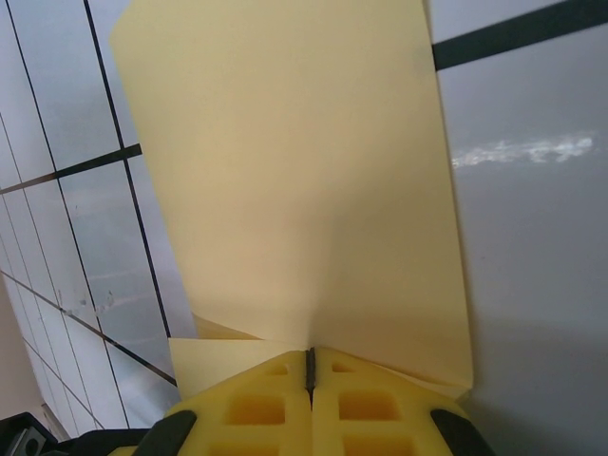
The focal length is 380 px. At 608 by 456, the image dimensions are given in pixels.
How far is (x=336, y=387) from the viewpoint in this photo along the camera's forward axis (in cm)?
7.1

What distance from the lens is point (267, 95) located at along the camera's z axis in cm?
8.3

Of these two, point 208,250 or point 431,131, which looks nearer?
point 431,131

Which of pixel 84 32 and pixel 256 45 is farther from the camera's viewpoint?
pixel 84 32

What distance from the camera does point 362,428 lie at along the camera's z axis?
0.06 m

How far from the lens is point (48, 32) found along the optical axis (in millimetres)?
164

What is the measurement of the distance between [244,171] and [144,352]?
0.13 metres

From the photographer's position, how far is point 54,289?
0.976ft

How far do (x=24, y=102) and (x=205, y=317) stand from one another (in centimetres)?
19.2

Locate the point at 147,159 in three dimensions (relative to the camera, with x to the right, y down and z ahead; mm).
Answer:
(-54, -25, 130)

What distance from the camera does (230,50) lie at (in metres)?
0.09

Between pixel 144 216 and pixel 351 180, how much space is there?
99 mm

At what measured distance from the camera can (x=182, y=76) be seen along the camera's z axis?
10.3cm

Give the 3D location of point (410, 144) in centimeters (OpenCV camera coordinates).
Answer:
(1.8, -1.5, 6.3)

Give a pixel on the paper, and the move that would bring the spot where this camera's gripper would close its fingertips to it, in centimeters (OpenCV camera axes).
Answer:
(304, 171), offset (-0.2, -4.7, -1.2)

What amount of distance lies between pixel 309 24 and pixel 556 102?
0.04 meters

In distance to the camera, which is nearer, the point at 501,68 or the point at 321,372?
the point at 501,68

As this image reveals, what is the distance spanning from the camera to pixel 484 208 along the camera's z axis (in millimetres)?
58
